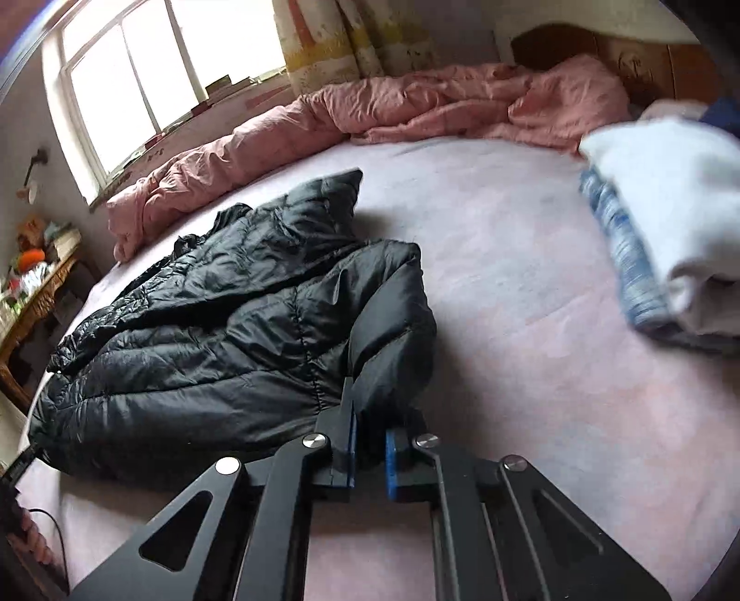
Now find how far the surface at (x=147, y=323) is from the jacket near (x=222, y=323).
1. 11 cm
2. 16 cm
3. 8 cm
3.

Farther one, the surface at (x=200, y=129) or the surface at (x=147, y=323)?
1. the surface at (x=200, y=129)
2. the surface at (x=147, y=323)
1.

How far does the camera sit from the sheet near (x=508, y=277)?
1. 12 cm
2. 4 cm
3. 20 cm
4. 7 cm
3.

Which is nearer in depth, the surface at (x=377, y=422) or the jacket near (x=222, y=323)?
1. the surface at (x=377, y=422)
2. the jacket near (x=222, y=323)
1.

How far off is the sheet near (x=508, y=277) from the surface at (x=377, y=422)?
1. 4 cm
2. 8 cm
3. 16 cm
4. 2 cm
3.

44 cm — is the surface at (x=492, y=232) closer than that to the camera?
1. Yes
2. No
1.

